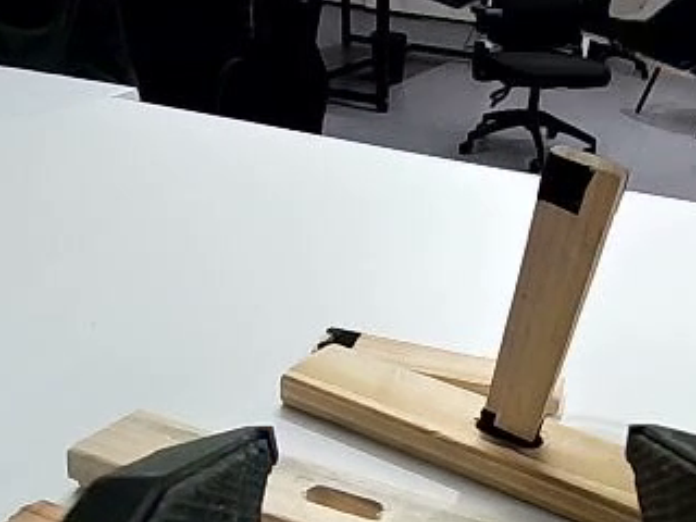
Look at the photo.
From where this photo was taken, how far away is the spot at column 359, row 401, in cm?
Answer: 30.2cm
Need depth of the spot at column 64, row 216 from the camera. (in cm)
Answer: 52.9cm
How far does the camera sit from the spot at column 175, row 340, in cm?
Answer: 38.0cm
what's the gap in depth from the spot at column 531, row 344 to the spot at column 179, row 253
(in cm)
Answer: 22.1cm
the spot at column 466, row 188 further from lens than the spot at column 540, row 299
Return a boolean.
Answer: True
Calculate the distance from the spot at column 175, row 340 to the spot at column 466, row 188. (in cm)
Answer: 32.6cm
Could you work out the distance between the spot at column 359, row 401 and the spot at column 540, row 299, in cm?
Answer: 10.0cm
